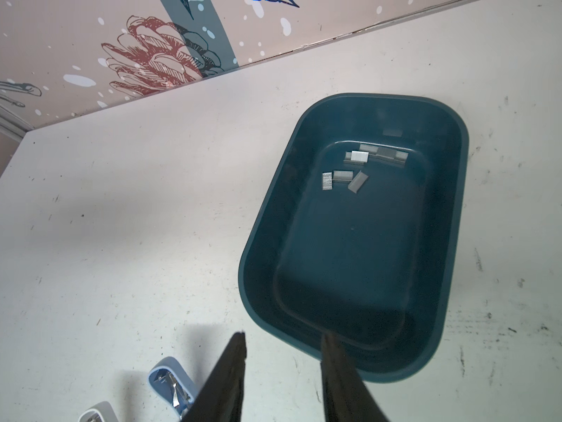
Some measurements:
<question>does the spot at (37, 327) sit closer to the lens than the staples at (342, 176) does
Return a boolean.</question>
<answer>False</answer>
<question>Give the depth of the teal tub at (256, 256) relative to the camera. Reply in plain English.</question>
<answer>From the lens, the teal tub at (256, 256) is about 23.6 centimetres away.</answer>
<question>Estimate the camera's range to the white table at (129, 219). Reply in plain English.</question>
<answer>Along the camera's viewing axis, the white table at (129, 219) is 38.0 centimetres out.</answer>
